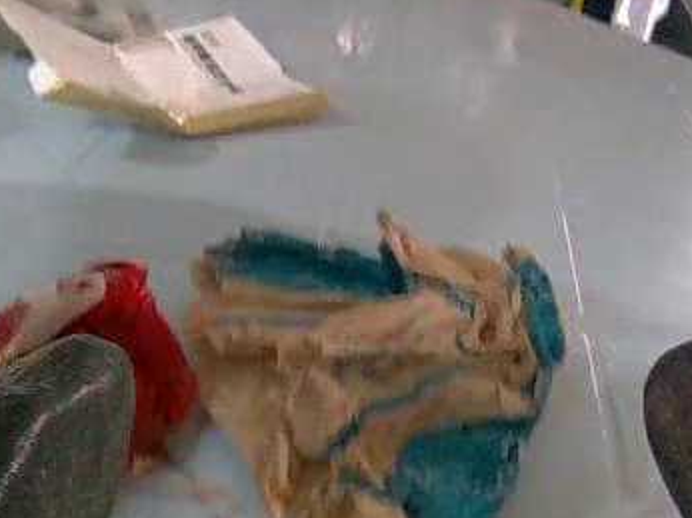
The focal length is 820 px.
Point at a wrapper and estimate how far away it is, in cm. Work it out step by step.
Pixel: (369, 375)
Edge pixels: (185, 326), (518, 457)
Span in the image = sqrt((518 - 185)**2 + (457 - 326)**2) = 358 px
Physical span ~ 9.5 cm
Distance = focal length * physical span / span in the image = 820 * 9.5 / 358 = 21.8 cm
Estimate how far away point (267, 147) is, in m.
0.395
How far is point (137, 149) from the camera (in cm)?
36.7
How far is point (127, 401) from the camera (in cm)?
10.2
